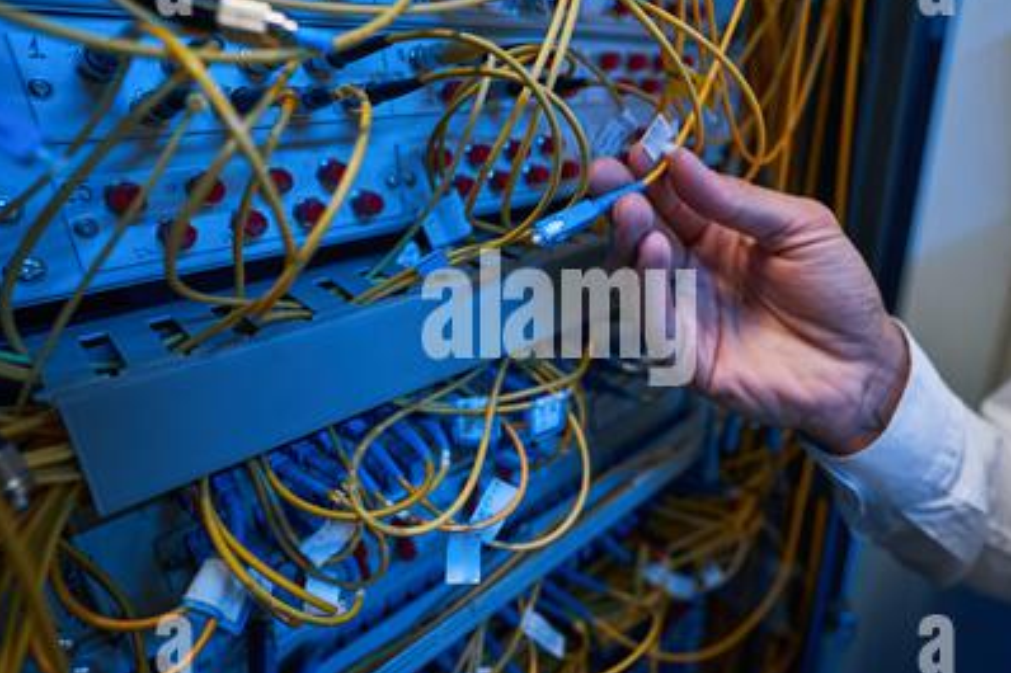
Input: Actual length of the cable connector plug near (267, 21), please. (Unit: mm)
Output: Around 43 mm
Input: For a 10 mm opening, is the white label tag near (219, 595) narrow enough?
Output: No
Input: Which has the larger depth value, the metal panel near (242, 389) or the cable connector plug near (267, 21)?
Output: The metal panel
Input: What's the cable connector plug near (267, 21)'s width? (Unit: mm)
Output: Around 11 mm
